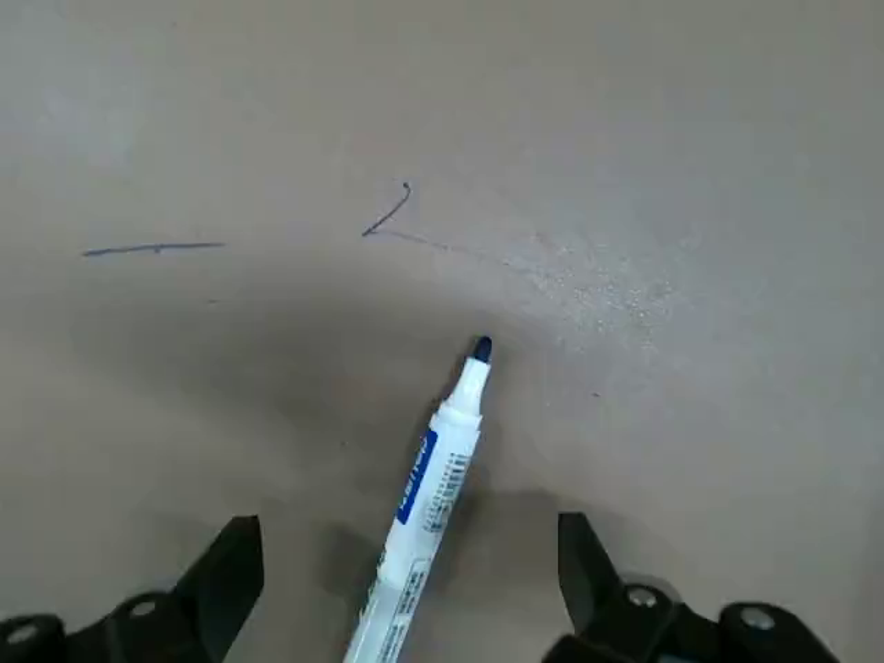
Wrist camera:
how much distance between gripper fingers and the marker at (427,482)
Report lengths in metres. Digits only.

0.012

